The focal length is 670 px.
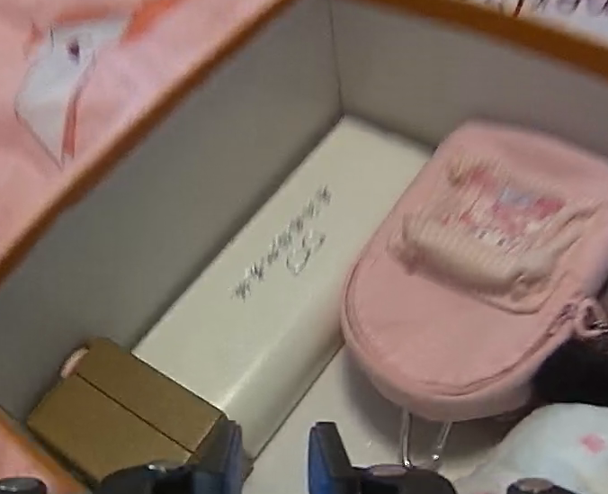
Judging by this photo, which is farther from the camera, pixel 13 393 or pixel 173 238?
pixel 173 238

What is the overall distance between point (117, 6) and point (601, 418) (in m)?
0.352

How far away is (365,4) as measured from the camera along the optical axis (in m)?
0.270

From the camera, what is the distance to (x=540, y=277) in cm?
22.2

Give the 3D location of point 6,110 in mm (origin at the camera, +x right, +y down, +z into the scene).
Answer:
(-176, -83, 368)

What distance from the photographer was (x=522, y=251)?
23.1cm

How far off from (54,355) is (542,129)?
20.8 centimetres

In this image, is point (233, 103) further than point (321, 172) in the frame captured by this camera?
No

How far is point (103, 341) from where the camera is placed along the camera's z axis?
0.234 m

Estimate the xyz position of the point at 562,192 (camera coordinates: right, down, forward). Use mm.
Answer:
(98, -21, 242)

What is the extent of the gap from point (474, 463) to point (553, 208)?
0.329ft

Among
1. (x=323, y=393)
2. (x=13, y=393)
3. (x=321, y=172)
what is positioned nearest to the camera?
(x=13, y=393)

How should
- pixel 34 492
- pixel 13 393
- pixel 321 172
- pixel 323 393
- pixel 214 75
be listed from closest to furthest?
pixel 34 492
pixel 13 393
pixel 214 75
pixel 323 393
pixel 321 172

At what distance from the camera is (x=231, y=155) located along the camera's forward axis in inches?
10.74

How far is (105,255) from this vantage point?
233 millimetres

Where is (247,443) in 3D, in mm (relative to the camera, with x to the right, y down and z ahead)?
(-22, 76, 253)

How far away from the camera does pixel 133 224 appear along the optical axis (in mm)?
239

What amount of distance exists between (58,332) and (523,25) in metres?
0.202

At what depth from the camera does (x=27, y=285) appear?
20.4cm

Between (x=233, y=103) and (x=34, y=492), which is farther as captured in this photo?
(x=233, y=103)

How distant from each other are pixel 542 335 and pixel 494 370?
21mm

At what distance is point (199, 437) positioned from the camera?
20.8cm

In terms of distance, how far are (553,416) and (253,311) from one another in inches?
4.97
